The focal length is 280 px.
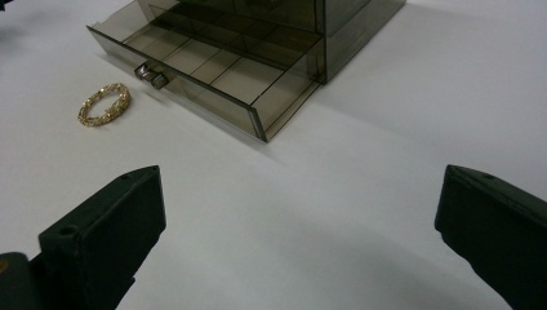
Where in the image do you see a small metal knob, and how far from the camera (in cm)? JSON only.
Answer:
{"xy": [151, 75], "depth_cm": 21.7}

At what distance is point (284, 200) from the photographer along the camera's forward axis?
0.148 metres

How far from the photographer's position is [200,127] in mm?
194

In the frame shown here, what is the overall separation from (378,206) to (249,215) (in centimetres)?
6.5

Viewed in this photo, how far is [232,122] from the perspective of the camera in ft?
0.608

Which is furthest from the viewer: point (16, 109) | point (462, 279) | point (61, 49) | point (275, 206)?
point (61, 49)

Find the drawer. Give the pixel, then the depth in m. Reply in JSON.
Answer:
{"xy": [207, 71], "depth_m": 0.233}

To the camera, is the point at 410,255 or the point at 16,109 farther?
the point at 16,109

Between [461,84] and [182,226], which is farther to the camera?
[461,84]

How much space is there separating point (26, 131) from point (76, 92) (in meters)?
0.051

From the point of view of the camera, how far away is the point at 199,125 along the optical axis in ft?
0.642

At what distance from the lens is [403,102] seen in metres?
0.176

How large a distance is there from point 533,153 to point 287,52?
0.510 feet

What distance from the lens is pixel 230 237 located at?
0.140 m

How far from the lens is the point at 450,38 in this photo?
8.14 inches

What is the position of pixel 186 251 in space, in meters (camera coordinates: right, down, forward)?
(-0.043, 0.048, 0.140)

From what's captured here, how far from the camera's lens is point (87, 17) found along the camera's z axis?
0.364 metres

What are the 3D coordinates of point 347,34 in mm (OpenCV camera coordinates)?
(50, -81, 186)

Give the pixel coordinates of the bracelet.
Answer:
(103, 103)

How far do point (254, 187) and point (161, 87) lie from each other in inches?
4.54
